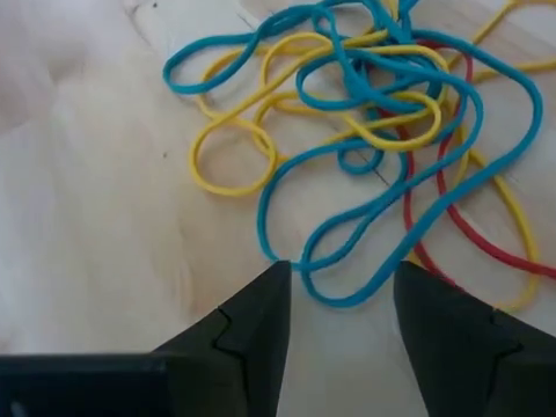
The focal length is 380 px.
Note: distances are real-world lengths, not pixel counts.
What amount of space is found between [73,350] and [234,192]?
0.070 metres

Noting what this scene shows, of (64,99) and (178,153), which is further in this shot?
(64,99)

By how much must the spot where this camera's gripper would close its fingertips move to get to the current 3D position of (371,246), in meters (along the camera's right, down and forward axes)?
(0.010, -0.008, 0.007)

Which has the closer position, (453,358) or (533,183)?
(453,358)

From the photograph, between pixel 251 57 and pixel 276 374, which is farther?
pixel 251 57

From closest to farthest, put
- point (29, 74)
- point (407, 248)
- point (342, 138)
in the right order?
point (407, 248) < point (342, 138) < point (29, 74)

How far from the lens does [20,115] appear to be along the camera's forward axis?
0.172m

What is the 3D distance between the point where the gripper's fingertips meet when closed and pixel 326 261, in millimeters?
8

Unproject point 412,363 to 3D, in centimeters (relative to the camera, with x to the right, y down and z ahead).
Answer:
(3.3, 3.8, 8.9)

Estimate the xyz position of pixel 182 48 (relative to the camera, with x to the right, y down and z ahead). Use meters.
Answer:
(-0.042, -0.071, 0.171)

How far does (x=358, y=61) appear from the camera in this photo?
13.7 cm

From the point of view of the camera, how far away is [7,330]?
0.129 m

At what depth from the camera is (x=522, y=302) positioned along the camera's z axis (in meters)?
0.098

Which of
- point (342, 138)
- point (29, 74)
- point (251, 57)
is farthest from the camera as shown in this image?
point (29, 74)

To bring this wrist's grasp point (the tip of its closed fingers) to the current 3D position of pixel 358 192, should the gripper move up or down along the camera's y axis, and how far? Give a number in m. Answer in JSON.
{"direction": "up", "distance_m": 0.025}

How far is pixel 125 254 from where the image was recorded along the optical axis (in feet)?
0.433

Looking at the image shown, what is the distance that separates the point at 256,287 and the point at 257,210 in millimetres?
45

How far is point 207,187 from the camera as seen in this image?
0.133 meters

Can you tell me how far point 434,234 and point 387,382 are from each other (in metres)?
0.046

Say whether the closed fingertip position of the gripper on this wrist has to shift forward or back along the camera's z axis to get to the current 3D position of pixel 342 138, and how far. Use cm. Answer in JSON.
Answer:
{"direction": "forward", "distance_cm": 2.4}

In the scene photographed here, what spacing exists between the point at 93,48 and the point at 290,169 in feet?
0.395

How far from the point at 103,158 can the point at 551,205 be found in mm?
160

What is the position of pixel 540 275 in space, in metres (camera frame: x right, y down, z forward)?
(0.075, 0.019, 0.101)

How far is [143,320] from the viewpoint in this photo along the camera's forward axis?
0.396 feet

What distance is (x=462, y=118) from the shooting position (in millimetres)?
119

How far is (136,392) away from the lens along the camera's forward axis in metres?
0.036

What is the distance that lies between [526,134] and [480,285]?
2.12 inches
